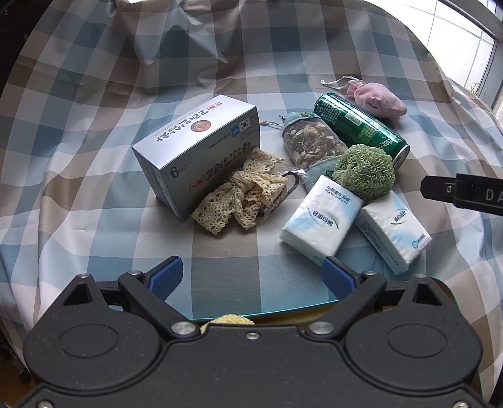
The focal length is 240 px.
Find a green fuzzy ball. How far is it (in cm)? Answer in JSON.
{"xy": [363, 170], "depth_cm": 20.7}
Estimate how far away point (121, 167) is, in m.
0.29
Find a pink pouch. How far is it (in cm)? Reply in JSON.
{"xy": [379, 100], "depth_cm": 31.0}
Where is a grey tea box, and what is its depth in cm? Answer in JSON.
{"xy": [196, 153], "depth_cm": 20.3}
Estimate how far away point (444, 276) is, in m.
0.20
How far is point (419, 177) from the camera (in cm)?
27.1
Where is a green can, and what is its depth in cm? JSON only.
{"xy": [358, 125], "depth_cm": 26.7}
